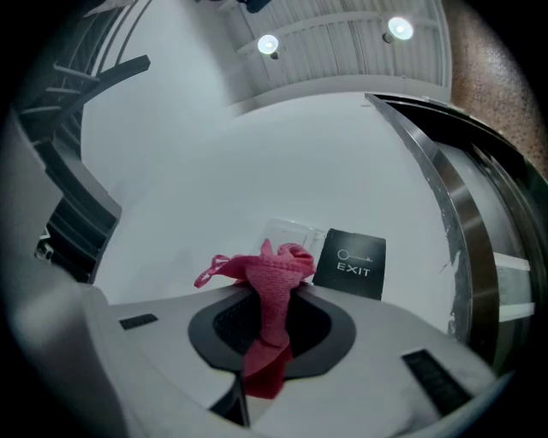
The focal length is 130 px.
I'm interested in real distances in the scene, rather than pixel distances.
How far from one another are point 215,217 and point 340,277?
277 mm

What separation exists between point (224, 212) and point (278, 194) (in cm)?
13.2

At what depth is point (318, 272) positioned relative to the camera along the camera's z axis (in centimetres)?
15.0

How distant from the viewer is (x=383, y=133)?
1.049ft

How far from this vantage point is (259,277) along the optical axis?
0.083 m

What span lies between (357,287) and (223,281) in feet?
0.626

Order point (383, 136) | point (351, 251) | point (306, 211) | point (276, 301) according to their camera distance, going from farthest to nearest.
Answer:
point (383, 136), point (306, 211), point (351, 251), point (276, 301)

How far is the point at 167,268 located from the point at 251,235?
0.748 feet

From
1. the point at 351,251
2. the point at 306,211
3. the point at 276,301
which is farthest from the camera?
the point at 306,211

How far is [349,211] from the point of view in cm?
19.4

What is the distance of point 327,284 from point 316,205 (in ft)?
0.434

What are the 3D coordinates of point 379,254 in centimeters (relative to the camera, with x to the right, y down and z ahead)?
(13.5, 4.7, 13.6)

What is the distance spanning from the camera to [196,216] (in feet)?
1.054

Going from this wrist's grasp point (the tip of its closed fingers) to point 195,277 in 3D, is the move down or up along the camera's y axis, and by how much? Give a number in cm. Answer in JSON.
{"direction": "down", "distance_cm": 5.8}

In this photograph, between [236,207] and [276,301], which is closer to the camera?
[276,301]

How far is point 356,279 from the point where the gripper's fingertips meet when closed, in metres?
0.109

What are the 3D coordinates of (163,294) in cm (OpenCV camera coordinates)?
(-23.3, 16.3, 19.8)

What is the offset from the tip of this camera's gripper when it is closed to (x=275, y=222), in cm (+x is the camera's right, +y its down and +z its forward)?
(0.8, -4.4, 11.5)

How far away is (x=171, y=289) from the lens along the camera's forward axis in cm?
20.2

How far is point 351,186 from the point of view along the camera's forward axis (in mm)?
224

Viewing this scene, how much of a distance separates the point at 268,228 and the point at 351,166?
9.23 inches

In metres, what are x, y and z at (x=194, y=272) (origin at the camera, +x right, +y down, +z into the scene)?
(-0.152, 0.105, 0.213)

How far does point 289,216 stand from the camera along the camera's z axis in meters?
0.222

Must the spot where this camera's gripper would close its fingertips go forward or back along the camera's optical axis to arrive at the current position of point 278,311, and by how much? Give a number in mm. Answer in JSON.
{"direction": "back", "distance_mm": 29}

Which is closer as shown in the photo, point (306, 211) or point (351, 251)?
point (351, 251)

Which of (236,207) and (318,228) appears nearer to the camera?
(318,228)

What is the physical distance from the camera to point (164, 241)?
1.006ft
